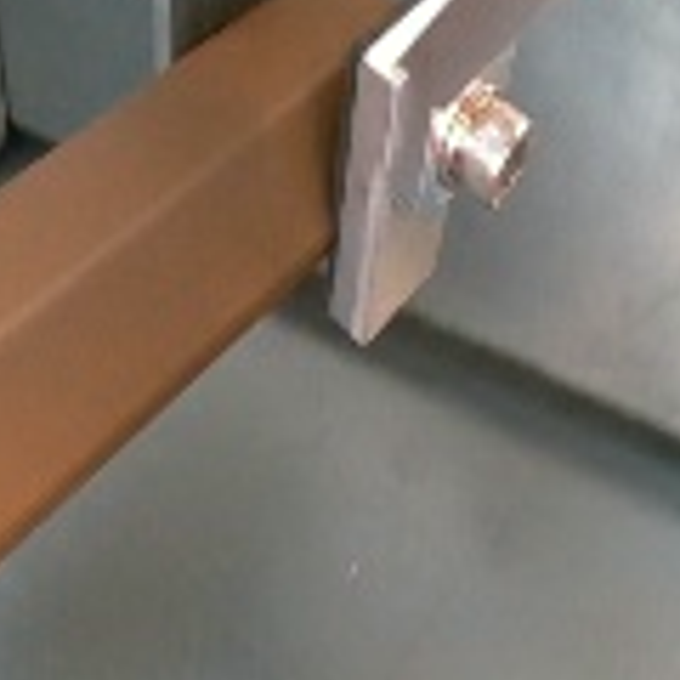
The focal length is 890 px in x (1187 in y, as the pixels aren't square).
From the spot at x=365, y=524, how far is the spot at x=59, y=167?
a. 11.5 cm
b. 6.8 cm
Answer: a.
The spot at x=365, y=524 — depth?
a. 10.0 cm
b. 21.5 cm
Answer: b.
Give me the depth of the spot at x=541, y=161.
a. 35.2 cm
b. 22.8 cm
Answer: b.
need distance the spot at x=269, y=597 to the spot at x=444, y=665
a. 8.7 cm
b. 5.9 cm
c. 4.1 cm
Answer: c.
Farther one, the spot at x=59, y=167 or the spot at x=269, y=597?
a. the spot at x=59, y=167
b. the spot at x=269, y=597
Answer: b.
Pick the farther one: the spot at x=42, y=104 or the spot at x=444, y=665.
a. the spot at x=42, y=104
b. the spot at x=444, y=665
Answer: a.
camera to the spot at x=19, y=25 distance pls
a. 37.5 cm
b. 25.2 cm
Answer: b.
